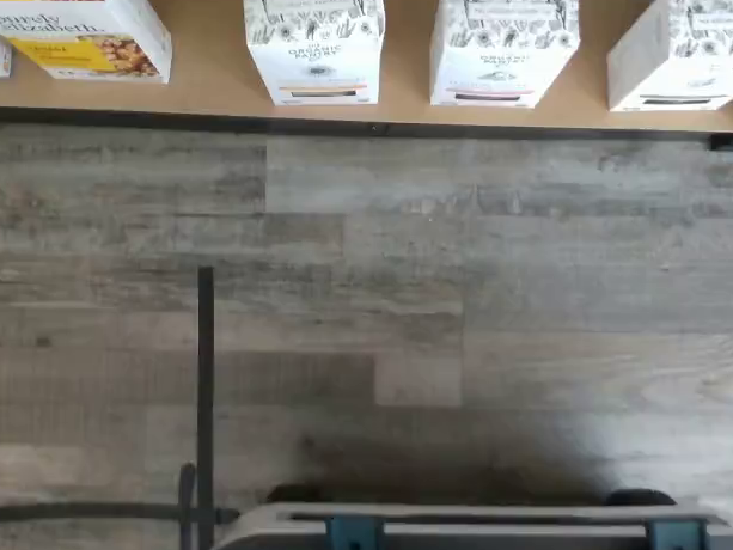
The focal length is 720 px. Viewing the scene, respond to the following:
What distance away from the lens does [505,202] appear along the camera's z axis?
89.5 centimetres

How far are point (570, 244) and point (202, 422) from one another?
19.76 inches

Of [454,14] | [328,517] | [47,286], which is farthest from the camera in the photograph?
[47,286]

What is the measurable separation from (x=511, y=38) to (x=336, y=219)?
328 millimetres

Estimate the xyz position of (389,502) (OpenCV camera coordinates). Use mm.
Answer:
(27, 275, 866)

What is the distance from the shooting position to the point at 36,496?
87.8 cm

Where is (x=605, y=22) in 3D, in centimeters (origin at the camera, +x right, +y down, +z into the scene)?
(27.5, -29.1, 84.1)

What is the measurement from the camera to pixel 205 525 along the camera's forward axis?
86.9 cm

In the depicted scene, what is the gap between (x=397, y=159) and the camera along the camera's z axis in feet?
2.962

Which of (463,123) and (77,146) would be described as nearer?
(463,123)

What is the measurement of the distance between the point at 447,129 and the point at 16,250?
549mm

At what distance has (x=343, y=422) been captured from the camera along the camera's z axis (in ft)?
2.870

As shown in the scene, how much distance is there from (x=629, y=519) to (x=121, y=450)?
59.0 centimetres

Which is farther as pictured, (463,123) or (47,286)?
(47,286)

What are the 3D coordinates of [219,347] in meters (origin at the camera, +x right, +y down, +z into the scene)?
(-0.181, 0.089, 0.886)

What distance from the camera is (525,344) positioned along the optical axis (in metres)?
0.879

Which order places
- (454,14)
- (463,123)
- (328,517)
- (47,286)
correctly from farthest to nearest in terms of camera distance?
(47,286) → (463,123) → (454,14) → (328,517)

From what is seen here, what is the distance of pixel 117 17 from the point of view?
670mm

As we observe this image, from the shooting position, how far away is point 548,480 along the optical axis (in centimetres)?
86.7

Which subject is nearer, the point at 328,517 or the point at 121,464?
the point at 328,517

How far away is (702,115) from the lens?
0.825 metres

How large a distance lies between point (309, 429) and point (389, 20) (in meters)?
0.492

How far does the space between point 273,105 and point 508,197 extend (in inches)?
12.06
